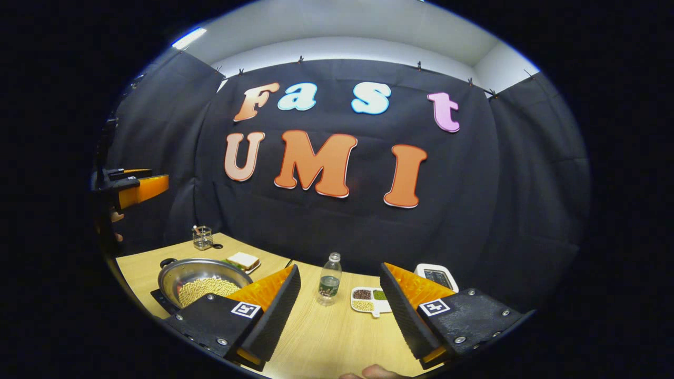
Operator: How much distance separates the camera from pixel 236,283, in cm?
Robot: 39.4
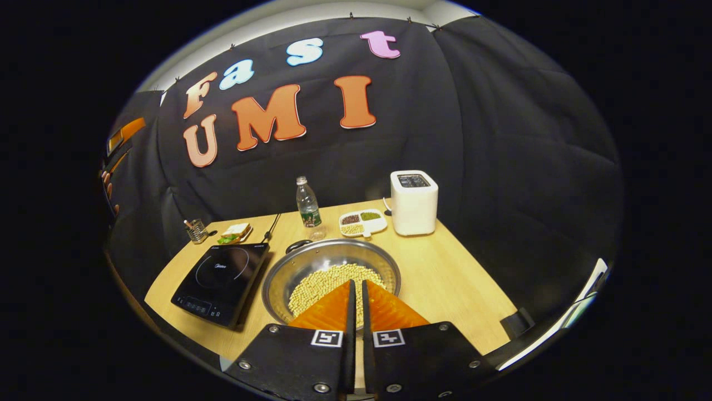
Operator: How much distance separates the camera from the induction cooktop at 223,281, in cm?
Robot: 30.6
